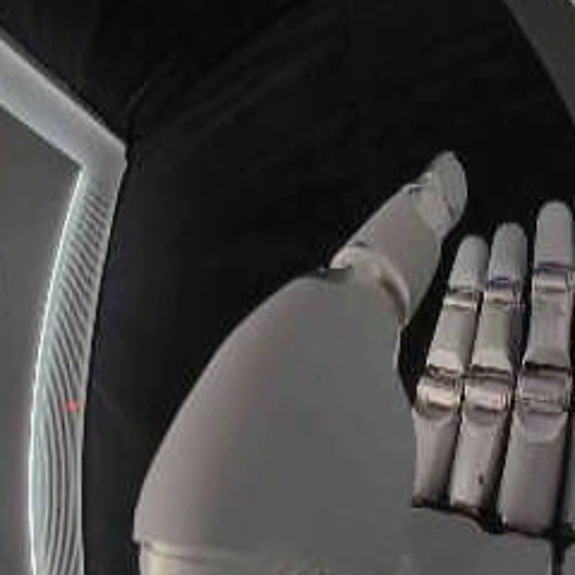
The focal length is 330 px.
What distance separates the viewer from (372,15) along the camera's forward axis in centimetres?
88.2

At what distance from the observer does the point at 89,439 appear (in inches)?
57.04

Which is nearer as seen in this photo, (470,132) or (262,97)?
(470,132)

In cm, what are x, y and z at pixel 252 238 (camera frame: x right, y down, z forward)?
(-10.2, -11.4, 95.5)

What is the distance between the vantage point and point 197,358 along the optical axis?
1000 millimetres

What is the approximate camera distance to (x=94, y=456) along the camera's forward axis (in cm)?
139.5

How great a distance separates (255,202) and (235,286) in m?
0.207

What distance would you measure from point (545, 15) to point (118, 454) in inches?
63.90

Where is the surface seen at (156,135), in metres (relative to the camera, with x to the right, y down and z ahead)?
(-0.667, -0.595, 1.545)

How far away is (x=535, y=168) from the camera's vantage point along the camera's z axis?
20.29 inches

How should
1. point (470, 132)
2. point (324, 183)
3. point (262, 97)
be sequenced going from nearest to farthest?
point (470, 132) → point (324, 183) → point (262, 97)

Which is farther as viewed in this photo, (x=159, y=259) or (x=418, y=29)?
(x=159, y=259)

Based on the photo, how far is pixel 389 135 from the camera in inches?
29.53

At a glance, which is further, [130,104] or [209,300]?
[130,104]

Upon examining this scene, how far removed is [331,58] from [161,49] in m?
0.837

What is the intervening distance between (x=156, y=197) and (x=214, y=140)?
36.3cm

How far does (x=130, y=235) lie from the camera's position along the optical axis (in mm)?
1476

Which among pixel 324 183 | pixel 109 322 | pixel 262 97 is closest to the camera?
pixel 324 183

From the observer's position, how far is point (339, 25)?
0.955 meters

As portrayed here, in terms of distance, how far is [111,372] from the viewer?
54.30 inches

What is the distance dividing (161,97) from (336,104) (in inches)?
41.40

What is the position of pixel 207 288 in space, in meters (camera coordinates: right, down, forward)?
(-0.255, 0.001, 1.036)

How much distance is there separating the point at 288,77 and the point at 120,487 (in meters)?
1.401
